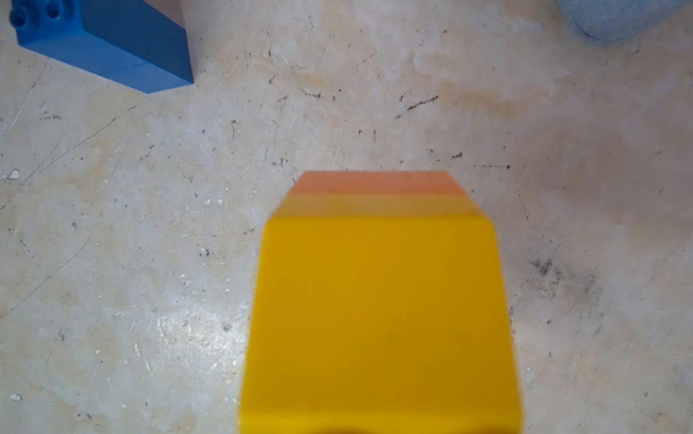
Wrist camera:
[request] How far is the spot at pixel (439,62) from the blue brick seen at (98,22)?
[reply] 16.8 cm
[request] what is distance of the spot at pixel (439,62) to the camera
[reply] 20.8 cm
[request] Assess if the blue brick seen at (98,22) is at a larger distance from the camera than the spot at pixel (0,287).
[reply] no
